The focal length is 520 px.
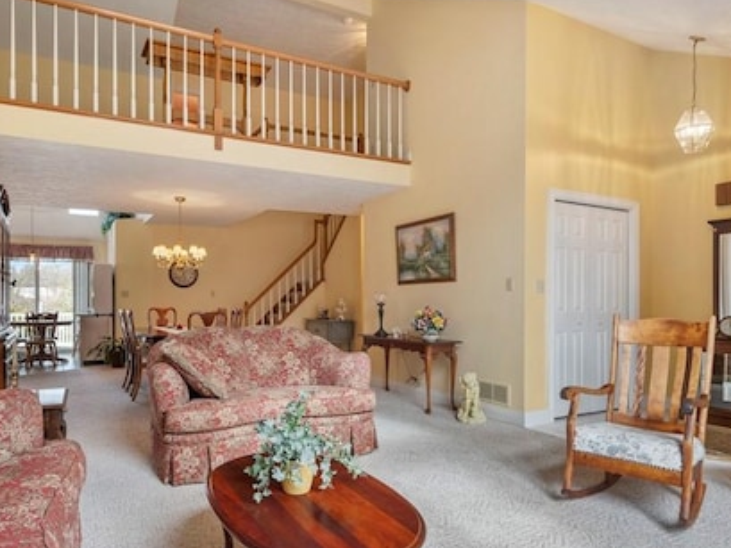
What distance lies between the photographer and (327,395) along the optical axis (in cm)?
355

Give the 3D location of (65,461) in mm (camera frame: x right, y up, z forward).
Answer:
(-1229, -768, 1985)

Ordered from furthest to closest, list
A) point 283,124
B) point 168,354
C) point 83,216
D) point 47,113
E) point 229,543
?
1. point 83,216
2. point 283,124
3. point 47,113
4. point 168,354
5. point 229,543

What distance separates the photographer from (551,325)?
4666mm

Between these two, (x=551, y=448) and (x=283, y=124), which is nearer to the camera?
(x=551, y=448)

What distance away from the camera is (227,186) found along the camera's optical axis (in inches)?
225

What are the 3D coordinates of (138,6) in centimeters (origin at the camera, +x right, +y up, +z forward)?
(-279, 327, 628)

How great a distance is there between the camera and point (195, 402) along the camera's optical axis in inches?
126

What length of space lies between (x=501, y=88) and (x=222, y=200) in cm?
358

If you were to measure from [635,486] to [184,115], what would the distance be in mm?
4529

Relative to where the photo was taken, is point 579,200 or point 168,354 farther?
point 579,200

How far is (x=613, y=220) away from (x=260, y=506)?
4.73 metres

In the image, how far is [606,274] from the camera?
205 inches

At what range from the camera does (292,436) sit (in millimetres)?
1814

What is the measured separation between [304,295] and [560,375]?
477cm

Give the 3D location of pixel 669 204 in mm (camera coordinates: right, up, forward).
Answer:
(3040, 687, 5479)

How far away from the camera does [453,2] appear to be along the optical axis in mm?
5421

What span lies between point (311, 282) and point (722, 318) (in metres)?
5.73

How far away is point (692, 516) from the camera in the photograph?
2559 mm

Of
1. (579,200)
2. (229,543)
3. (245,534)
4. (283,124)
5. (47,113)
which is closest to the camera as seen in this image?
(245,534)

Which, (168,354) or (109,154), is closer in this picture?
(168,354)

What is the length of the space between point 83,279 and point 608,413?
11.7 meters

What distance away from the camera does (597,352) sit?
5127 millimetres
